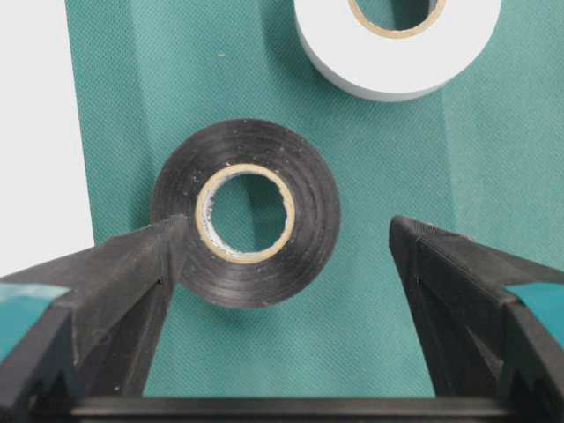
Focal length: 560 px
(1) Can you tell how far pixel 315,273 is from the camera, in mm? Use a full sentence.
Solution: Pixel 315,273 appears at a camera distance of 205 mm.
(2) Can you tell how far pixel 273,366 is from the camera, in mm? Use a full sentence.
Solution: Pixel 273,366 appears at a camera distance of 223 mm.
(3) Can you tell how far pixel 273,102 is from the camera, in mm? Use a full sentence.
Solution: Pixel 273,102 appears at a camera distance of 224 mm.
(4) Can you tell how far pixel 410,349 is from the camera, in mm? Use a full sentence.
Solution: Pixel 410,349 appears at a camera distance of 221 mm.
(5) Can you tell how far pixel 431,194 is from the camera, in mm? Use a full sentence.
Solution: Pixel 431,194 appears at a camera distance of 221 mm.
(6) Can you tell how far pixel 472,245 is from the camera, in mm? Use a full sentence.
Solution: Pixel 472,245 appears at a camera distance of 130 mm.
